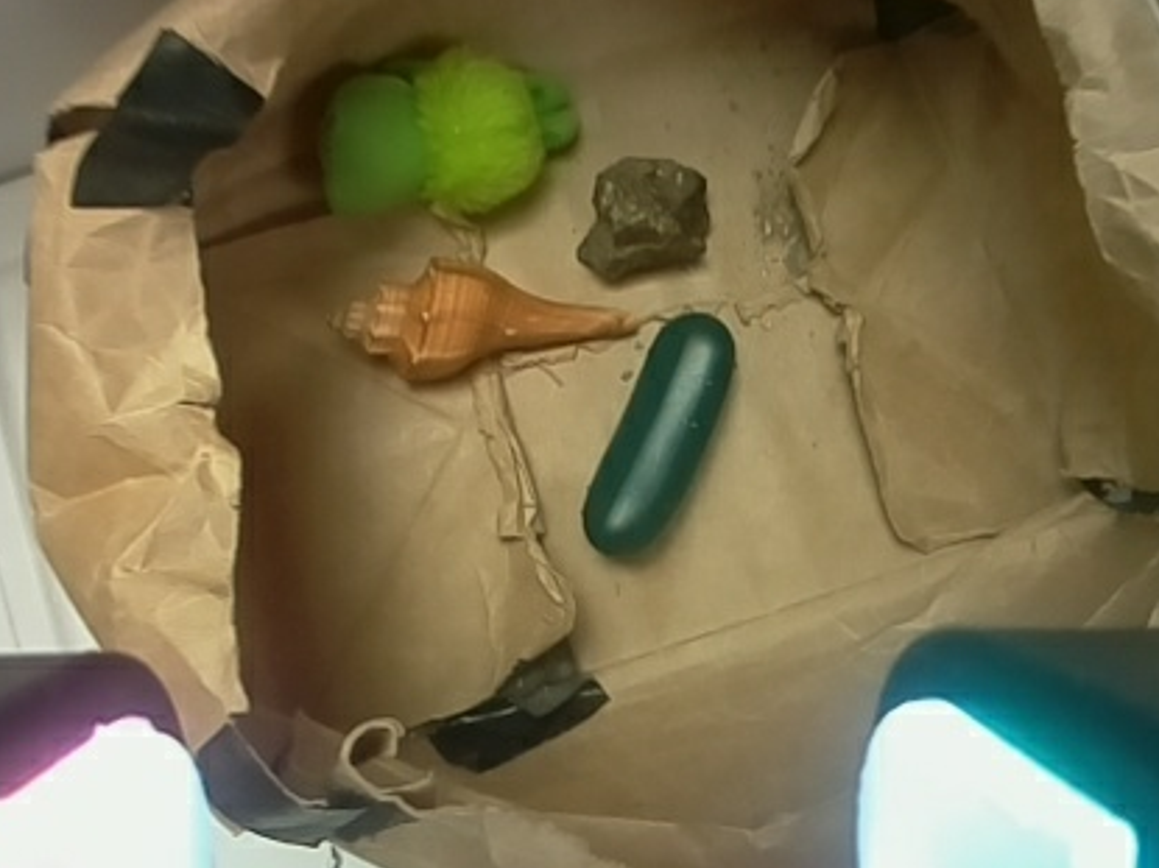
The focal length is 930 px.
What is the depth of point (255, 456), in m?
0.27
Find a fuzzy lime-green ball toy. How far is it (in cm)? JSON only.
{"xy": [453, 129], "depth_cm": 25.0}
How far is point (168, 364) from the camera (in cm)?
17.0
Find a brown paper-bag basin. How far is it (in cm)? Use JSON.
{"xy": [976, 269], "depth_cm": 27.0}
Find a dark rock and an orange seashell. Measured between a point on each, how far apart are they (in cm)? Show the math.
Dark rock: pixel (652, 213), depth ≈ 25.3 cm
Orange seashell: pixel (453, 316), depth ≈ 25.2 cm
Offset in the image plane ≈ 6.1 cm
Depth offset = 25.3 - 25.2 = 0.1 cm
Straight-line distance = sqrt(offset in the image plane^2 + depth offset^2) = sqrt(6.1^2 + 0.1^2) = 6.1 cm
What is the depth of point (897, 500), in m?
0.26
